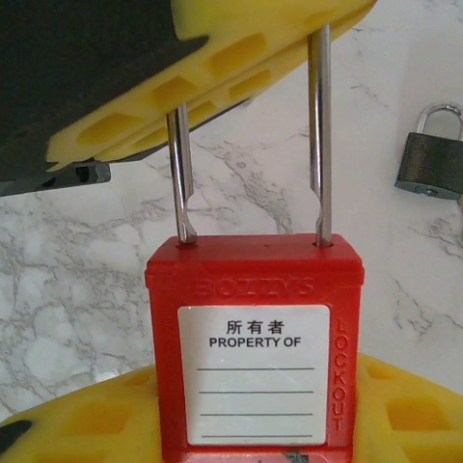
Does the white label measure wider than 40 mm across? no
